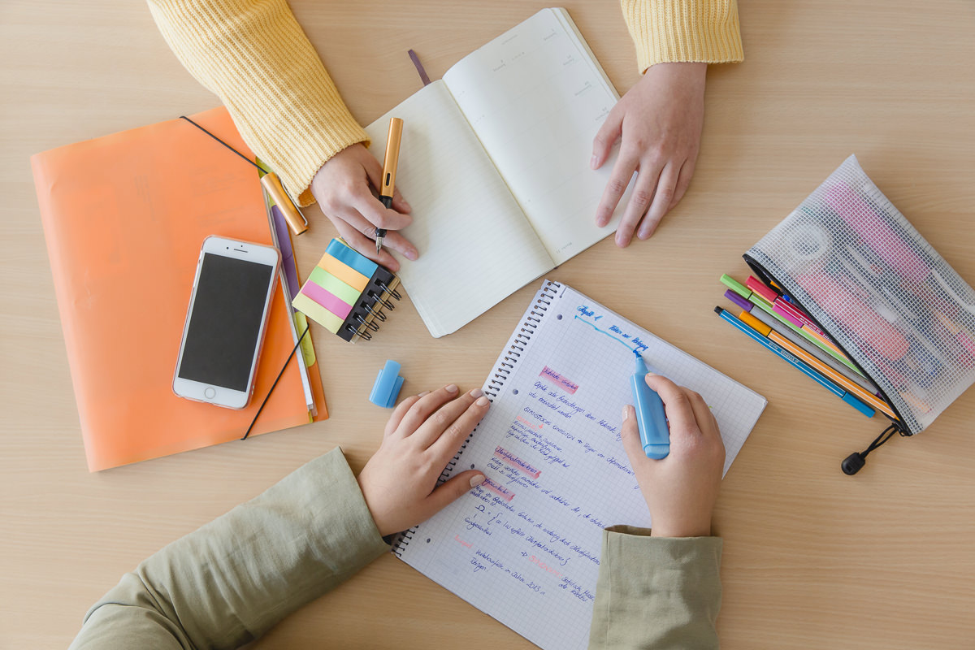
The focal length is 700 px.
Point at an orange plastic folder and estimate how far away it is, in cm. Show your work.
Pixel: (148, 283)
Opposite edges: (133, 128), (177, 450)
Apparent size = sqrt((177 - 133)**2 + (450 - 128)**2) = 325 px
Physical size ~ 31.2 cm
Depth = focal length * physical size / apparent size = 700 * 31.2 / 325 = 67.2 cm
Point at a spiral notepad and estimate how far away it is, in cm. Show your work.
Pixel: (347, 293)
Opposite edges: (306, 279), (392, 308)
Apparent size = sqrt((392 - 306)**2 + (308 - 279)**2) = 91 px
Physical size ~ 8.3 cm
Depth = focal length * physical size / apparent size = 700 * 8.3 / 91 = 63.8 cm
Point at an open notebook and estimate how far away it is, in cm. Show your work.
Pixel: (501, 170)
Opposite edges: (437, 333), (562, 9)
Apparent size = sqrt((562 - 437)**2 + (333 - 9)**2) = 347 px
Physical size ~ 32.5 cm
Depth = focal length * physical size / apparent size = 700 * 32.5 / 347 = 65.6 cm
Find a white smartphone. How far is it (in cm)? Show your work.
Pixel: (225, 322)
Opposite edges: (208, 401), (244, 242)
Apparent size = sqrt((244 - 208)**2 + (401 - 242)**2) = 163 px
Physical size ~ 15.5 cm
Depth = focal length * physical size / apparent size = 700 * 15.5 / 163 = 66.6 cm
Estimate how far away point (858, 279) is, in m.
0.587
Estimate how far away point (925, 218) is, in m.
0.617
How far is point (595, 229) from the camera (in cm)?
63.9
